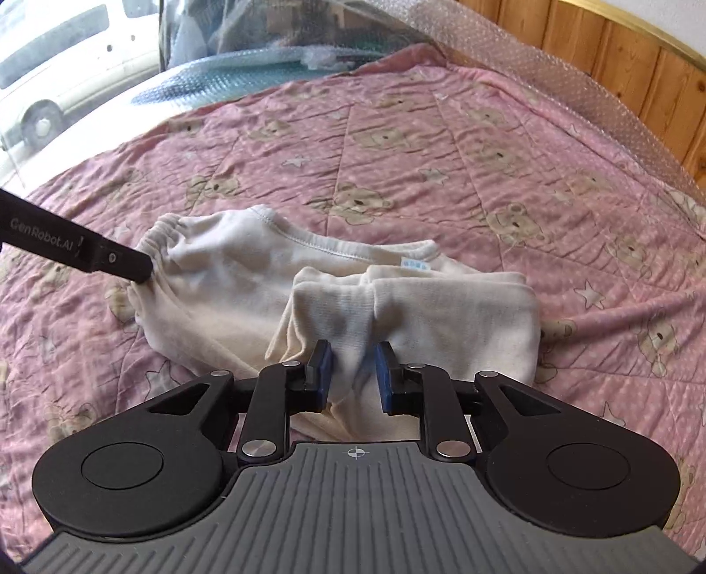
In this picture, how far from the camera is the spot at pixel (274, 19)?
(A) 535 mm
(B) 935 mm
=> (A) 535 mm
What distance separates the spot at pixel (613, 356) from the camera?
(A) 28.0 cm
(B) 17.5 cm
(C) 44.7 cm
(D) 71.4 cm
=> (B) 17.5 cm
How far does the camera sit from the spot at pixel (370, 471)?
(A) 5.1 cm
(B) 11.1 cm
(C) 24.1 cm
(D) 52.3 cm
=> (A) 5.1 cm
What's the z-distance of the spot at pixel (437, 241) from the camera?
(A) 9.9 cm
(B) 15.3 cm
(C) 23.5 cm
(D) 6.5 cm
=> (C) 23.5 cm
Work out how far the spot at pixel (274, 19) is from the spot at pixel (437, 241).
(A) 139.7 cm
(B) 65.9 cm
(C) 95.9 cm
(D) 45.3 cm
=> (B) 65.9 cm
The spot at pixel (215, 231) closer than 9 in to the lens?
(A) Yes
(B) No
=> (A) Yes
